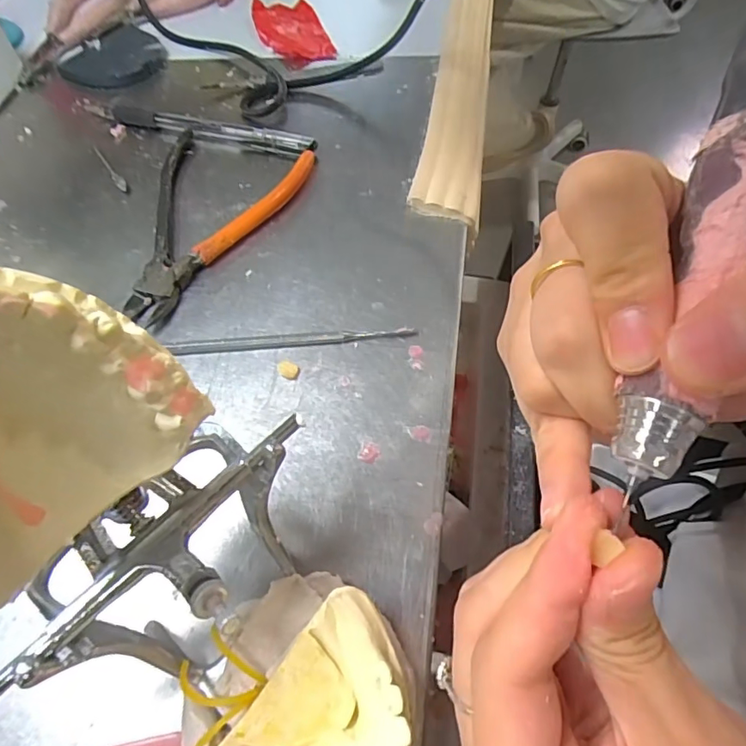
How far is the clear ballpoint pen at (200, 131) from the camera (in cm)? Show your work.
Edges: (82, 107), (316, 149)
Real span parallel to the image plane ~ 15.6 cm
Span in pixels = sqrt((316 - 82)**2 + (149 - 107)**2) = 238 px
Focal length ~ 520 px
Depth = focal length * real span / span in pixels = 520 * 15.6 / 238 = 34.1 cm
